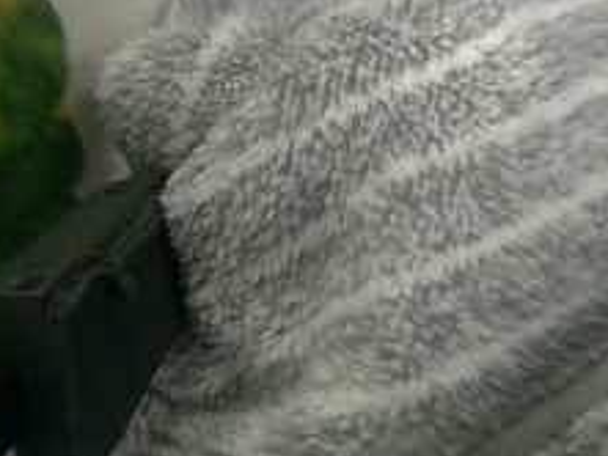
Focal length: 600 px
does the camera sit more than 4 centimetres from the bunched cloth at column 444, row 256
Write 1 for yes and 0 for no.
1
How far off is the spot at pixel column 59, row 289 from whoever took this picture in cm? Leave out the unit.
7.3
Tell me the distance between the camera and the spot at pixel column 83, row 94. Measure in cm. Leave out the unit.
10.5
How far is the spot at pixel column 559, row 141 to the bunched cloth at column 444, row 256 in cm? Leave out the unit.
2.5
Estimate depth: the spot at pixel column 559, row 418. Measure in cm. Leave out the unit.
8.6
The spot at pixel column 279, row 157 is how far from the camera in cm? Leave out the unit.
8.7
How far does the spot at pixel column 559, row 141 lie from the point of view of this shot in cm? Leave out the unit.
8.4
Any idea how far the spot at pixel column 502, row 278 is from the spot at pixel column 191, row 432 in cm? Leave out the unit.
5.1
